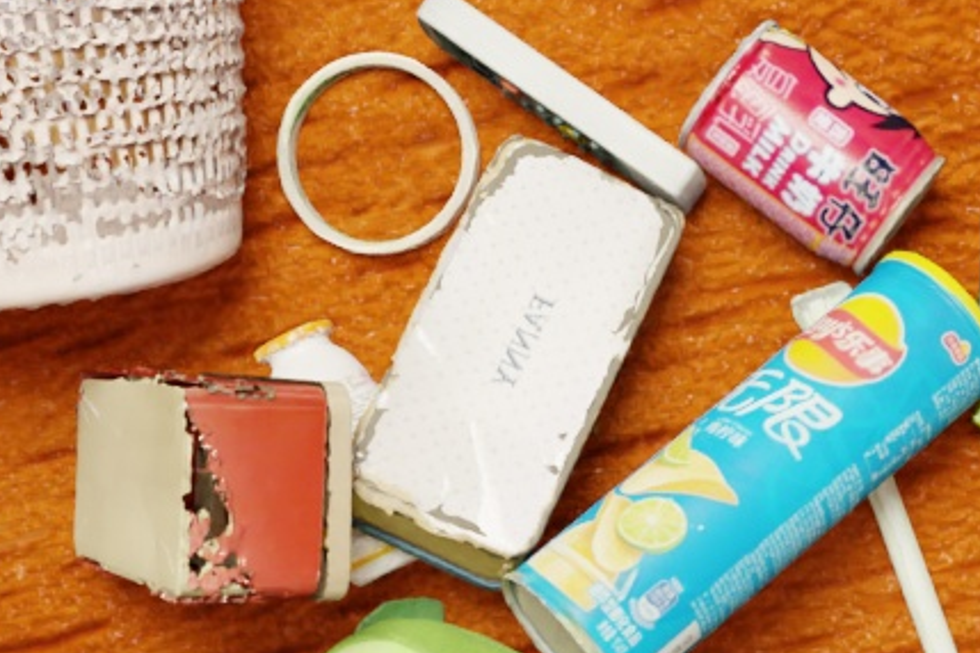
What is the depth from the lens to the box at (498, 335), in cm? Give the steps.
Opposite edges: (594, 164), (412, 553)
Real size across the view ≈ 17.3 cm
Apparent size = sqrt((594 - 412)^2 + (553 - 164)^2) = 429 px
Focal length ≈ 2100 px
Distance = focal length * real size / apparent size = 2100 * 17.3 / 429 = 84.7 cm
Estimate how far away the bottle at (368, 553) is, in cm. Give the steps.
Opposite edges: (296, 326), (400, 567)
Real size across the view ≈ 11.1 cm
Apparent size = sqrt((400 - 296)^2 + (567 - 326)^2) = 262 px
Distance = focal length * real size / apparent size = 2100 * 11.1 / 262 = 89.0 cm
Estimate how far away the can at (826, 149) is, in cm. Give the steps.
Opposite edges: (714, 76), (906, 216)
Real size across the view ≈ 9.8 cm
Apparent size = sqrt((906 - 714)^2 + (216 - 76)^2) = 238 px
Distance = focal length * real size / apparent size = 2100 * 9.8 / 238 = 86.5 cm
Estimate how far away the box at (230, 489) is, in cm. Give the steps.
Opposite edges: (76, 492), (353, 492)
Real size across the view ≈ 10.9 cm
Apparent size = 353 - 76 = 277 px
Distance = focal length * real size / apparent size = 2100 * 10.9 / 277 = 82.6 cm
